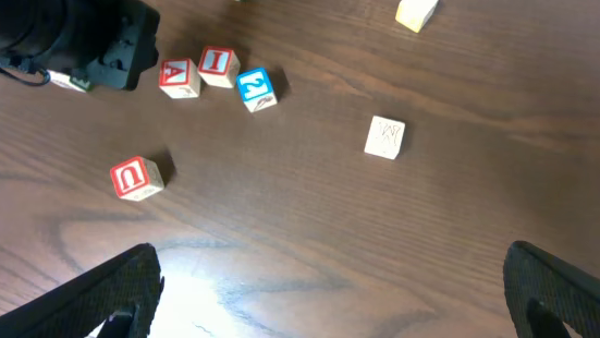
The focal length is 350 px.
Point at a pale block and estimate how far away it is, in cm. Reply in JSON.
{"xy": [384, 141], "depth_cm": 32.4}
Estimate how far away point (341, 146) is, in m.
0.35
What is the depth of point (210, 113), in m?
0.37
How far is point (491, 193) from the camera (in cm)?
33.7
